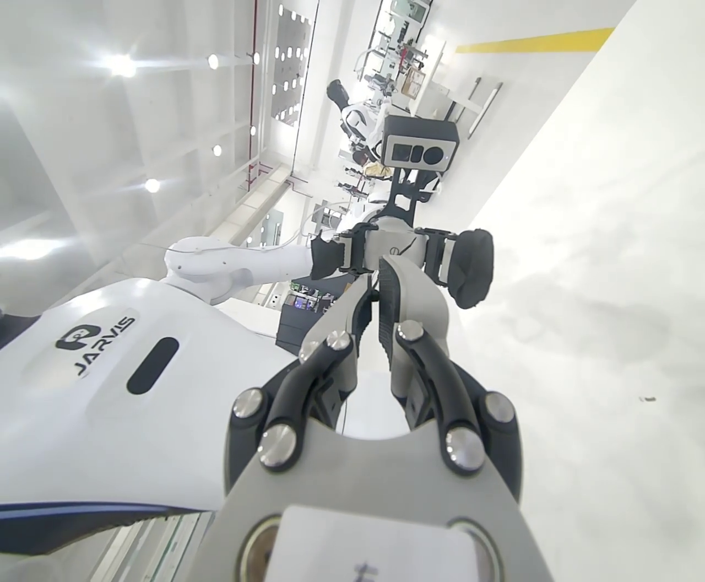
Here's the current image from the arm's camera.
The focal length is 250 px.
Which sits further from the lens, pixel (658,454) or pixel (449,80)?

Pixel (449,80)

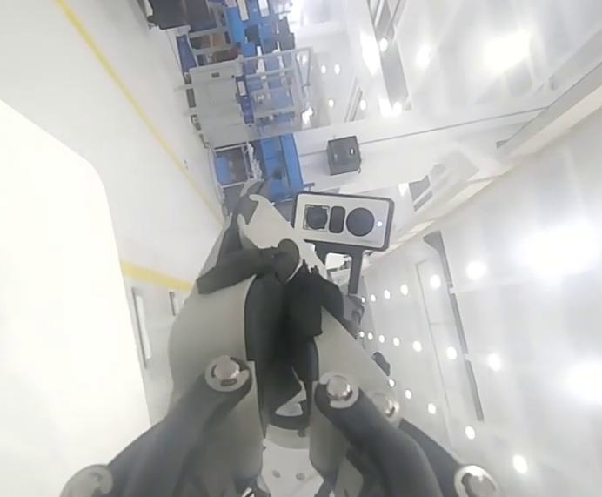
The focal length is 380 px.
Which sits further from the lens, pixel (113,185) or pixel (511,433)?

Pixel (511,433)

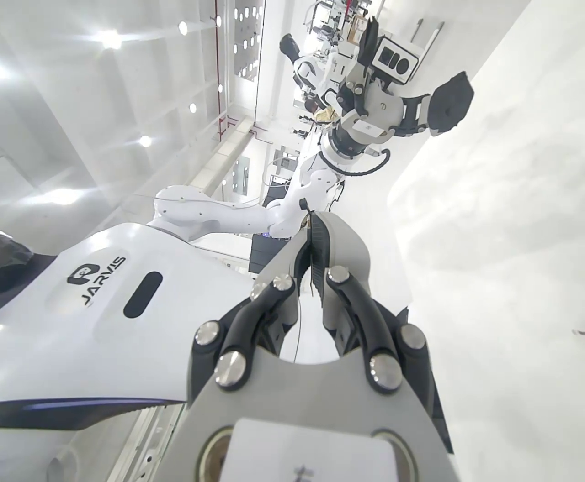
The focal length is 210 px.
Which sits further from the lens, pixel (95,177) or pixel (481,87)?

Pixel (95,177)

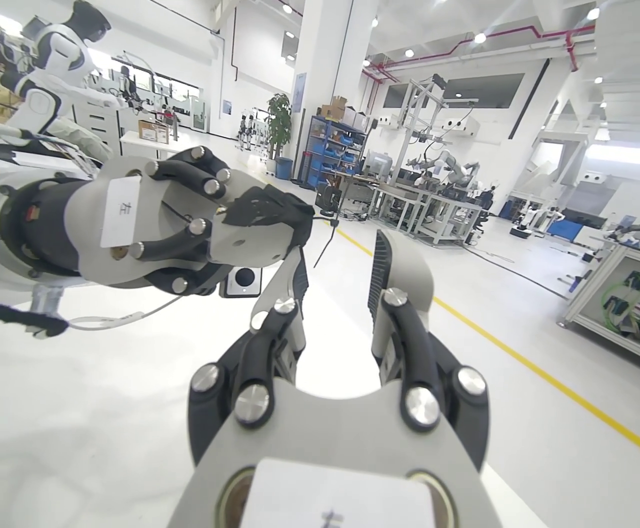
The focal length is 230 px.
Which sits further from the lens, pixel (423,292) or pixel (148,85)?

Pixel (148,85)

